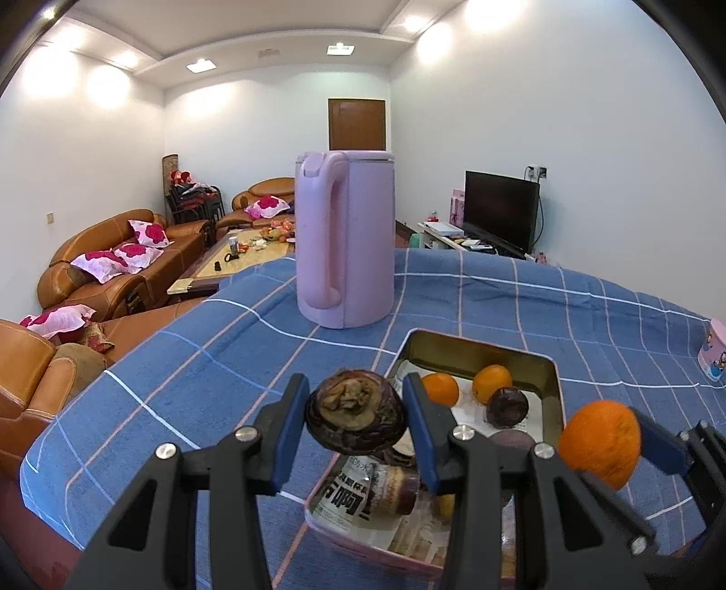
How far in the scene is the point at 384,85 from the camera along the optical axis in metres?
3.23

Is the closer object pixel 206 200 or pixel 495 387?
pixel 495 387

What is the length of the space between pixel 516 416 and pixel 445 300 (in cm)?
22.7

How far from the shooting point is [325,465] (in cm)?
17.9

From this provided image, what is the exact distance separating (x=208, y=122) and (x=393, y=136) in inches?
110.94

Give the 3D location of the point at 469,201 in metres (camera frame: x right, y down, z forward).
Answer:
(0.876, -0.832, 1.876)

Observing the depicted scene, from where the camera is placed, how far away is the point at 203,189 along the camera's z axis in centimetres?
308.2

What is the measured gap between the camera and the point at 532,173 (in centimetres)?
132.0

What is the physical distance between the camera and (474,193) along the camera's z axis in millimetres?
1787

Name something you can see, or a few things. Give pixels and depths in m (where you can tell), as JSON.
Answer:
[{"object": "pink tin", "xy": [552, 378], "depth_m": 0.194}, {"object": "blue checked tablecloth", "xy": [182, 363], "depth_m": 0.239}, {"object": "small printed cup", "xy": [713, 350]}, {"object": "orange", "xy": [601, 443]}, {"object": "dark purple mangosteen", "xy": [356, 418], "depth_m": 0.098}, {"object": "tall pink kettle", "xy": [345, 241], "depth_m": 0.292}]

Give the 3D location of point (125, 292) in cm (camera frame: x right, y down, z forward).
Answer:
(-146.6, -11.6, 131.6)

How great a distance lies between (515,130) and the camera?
1.36 m

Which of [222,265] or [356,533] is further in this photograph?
[222,265]

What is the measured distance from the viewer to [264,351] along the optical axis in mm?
294

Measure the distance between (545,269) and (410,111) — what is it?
349.9 cm

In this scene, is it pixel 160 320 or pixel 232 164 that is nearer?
pixel 160 320

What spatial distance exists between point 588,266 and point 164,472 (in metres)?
1.67

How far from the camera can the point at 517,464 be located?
0.06 m
